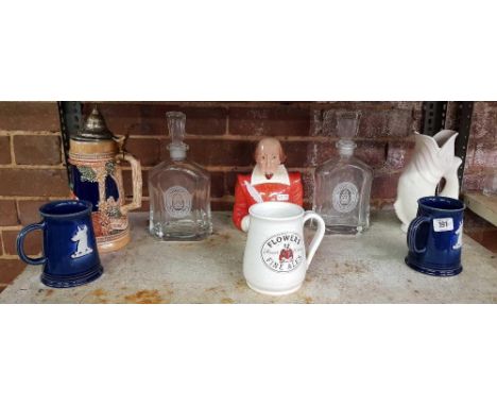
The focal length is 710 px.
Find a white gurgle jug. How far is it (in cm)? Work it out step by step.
Position in the image: (427, 173)
Opposite edges: (401, 229), (452, 131)
Size in pixels = √((452 - 401)² + (229 - 131)²) = 110 px
True size ≈ 19.8 cm
Distance from the camera = focal length · true size / size in pixels = 710 · 19.8 / 110 = 127.8 cm
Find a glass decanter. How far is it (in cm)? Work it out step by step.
Position in the image: (178, 191)
Opposite edges: (175, 112), (182, 240)
Size in pixels = √((182 - 175)² + (240 - 112)²) = 128 px
True size ≈ 23.4 cm
Distance from the camera = focal length · true size / size in pixels = 710 · 23.4 / 128 = 129.8 cm
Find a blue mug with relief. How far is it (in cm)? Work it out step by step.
Position in the image: (65, 244)
Opposite edges: (60, 200), (70, 287)
Size in pixels = √((70 - 60)² + (287 - 200)²) = 88 px
True size ≈ 13.5 cm
Distance from the camera = focal length · true size / size in pixels = 710 · 13.5 / 88 = 108.9 cm
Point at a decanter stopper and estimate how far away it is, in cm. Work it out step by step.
Position in the image: (176, 135)
Opposite edges: (175, 112), (178, 159)
Size in pixels = √((178 - 175)² + (159 - 112)²) = 47 px
True size ≈ 8.5 cm
Distance from the camera = focal length · true size / size in pixels = 710 · 8.5 / 47 = 128.4 cm
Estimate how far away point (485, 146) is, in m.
1.446
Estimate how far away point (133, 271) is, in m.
1.144
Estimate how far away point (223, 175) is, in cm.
144.2
